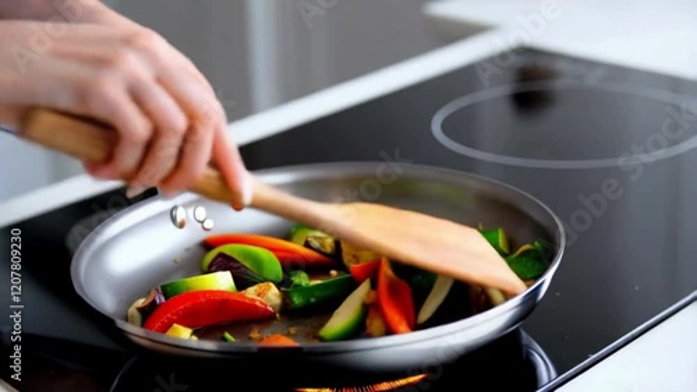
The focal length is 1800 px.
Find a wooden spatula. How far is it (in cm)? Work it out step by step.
Pixel: (328, 218)
Edges: (23, 122), (524, 285)
Apparent size = sqrt((524 - 23)^2 + (285 - 122)^2) = 527 px
Actual size ≈ 28.4 cm
Distance = focal length * actual size / apparent size = 1800 * 28.4 / 527 = 97.0 cm
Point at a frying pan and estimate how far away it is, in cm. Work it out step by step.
Pixel: (410, 187)
Edges: (71, 275), (561, 250)
Apparent size = sqrt((561 - 71)^2 + (275 - 250)^2) = 491 px
Actual size ≈ 28.6 cm
Distance = focal length * actual size / apparent size = 1800 * 28.6 / 491 = 104.8 cm
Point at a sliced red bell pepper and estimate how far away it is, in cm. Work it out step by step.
Pixel: (276, 247)
Edges: (205, 237), (336, 262)
Apparent size = sqrt((336 - 205)^2 + (262 - 237)^2) = 133 px
Actual size ≈ 7.9 cm
Distance = focal length * actual size / apparent size = 1800 * 7.9 / 133 = 106.9 cm
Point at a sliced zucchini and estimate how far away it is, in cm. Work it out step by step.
Pixel: (200, 283)
Edges: (161, 289), (232, 279)
Apparent size = sqrt((232 - 161)^2 + (289 - 279)^2) = 72 px
Actual size ≈ 4.0 cm
Distance = focal length * actual size / apparent size = 1800 * 4.0 / 72 = 100.0 cm
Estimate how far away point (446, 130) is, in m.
1.290
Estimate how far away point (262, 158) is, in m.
1.247
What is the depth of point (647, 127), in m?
1.280
